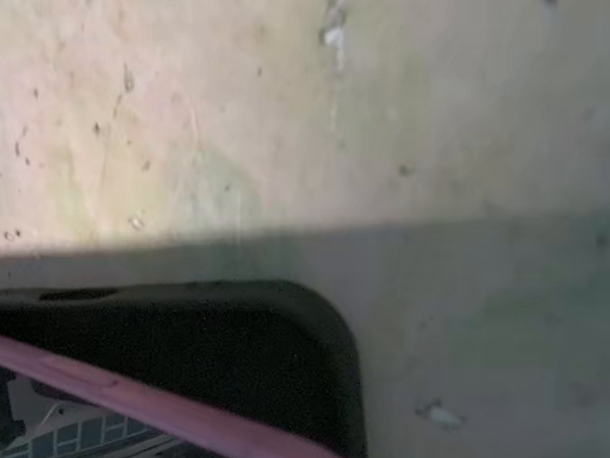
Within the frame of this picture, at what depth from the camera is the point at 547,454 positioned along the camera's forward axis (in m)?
0.094

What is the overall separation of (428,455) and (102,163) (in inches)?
2.95

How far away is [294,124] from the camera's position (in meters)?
0.096

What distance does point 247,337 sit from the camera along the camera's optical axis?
0.099m

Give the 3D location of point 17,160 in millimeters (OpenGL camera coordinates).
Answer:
(-61, 14, -114)

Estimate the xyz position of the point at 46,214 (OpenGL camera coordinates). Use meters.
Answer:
(-0.054, 0.003, -0.114)

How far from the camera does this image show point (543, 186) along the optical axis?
3.46 inches

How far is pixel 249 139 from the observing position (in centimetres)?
9.8

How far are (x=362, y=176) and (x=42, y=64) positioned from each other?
65 mm

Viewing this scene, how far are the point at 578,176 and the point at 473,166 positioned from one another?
0.012 meters

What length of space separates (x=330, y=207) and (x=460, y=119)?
2.1 centimetres

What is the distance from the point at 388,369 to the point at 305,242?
0.077ft

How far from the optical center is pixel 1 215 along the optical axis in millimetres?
118

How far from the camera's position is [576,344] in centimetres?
9.0

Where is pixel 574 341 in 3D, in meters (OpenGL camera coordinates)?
(0.035, -0.015, -0.090)

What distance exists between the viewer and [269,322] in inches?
3.88

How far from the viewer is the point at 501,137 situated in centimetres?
8.8
